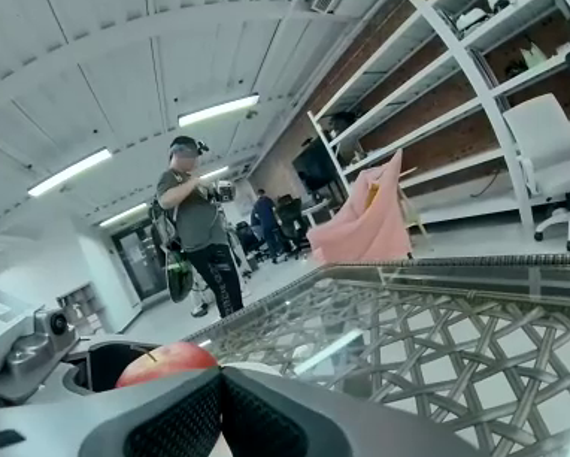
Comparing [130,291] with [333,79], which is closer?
[333,79]

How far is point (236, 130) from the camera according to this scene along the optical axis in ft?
14.949

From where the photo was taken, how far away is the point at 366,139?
3429 millimetres

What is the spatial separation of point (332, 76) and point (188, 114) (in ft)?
7.627

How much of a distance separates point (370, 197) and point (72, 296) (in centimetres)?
503.4

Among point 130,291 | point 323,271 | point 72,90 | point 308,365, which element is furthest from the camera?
point 130,291

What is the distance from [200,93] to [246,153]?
2.582 metres

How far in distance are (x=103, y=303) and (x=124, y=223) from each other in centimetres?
200.1

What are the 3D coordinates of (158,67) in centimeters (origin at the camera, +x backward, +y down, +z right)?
(-203.4, -187.5, -128.3)

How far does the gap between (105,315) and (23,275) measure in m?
1.975

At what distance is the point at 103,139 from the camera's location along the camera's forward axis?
2.437 m

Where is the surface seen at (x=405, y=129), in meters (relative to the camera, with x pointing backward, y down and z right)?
(-2.841, -1.276, 1.584)

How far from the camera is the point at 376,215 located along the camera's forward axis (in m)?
1.308

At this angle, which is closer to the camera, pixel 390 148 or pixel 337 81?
pixel 390 148

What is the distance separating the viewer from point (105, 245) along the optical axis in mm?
4191

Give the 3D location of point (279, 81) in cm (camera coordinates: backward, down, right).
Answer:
(-368.9, -254.6, 1.9)

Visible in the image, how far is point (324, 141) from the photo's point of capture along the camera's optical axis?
3.285 meters

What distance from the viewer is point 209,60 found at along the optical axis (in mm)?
2395

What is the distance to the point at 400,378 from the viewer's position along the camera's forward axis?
14.6 centimetres

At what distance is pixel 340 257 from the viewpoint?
4.414ft

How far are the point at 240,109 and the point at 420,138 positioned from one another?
2.891m

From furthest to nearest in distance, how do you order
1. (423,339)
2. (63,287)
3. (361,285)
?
(63,287) > (361,285) > (423,339)
